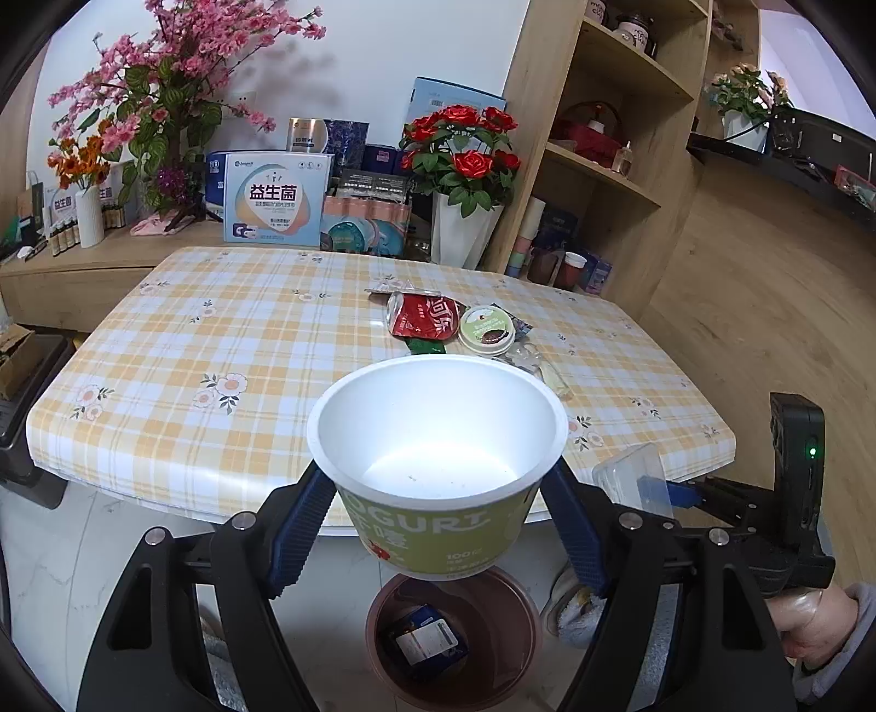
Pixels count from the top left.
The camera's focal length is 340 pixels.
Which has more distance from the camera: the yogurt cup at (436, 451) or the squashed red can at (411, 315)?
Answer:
The squashed red can is the more distant one.
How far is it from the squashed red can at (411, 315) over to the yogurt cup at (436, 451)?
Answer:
Roughly 13.6 inches in a straight line.
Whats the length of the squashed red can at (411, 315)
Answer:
Around 4.1 inches, longest side.
